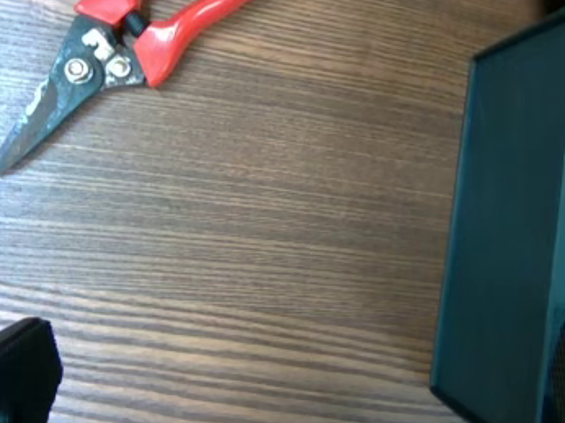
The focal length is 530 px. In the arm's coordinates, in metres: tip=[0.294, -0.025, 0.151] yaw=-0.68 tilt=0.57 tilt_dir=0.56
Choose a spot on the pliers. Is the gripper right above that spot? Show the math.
Pliers: pixel (121, 49)
Going straight down, the gripper lands at: (236, 251)
Gap right in the image ≈ -0.055 m
Gap up in the image ≈ 0.093 m
Image right, in the arm's axes = (cos(yaw), sin(yaw)) = (cos(-0.68), sin(-0.68)) = (0.778, -0.629)
Image up, in the arm's axes = (-sin(yaw), cos(yaw)) = (0.629, 0.778)
Move = gap right · image right + gap up · image up = -0.055 · (0.778, -0.629) + 0.093 · (0.629, 0.778) = (0.016, 0.107) m
New position = tip + move = (0.294, -0.025) + (0.016, 0.107) = (0.310, 0.082) m
Length of the move = √(0.016² + 0.107²) = 0.108 m
Lined up (within 0.02 m)? 0.108 ≥ 0.02, so no
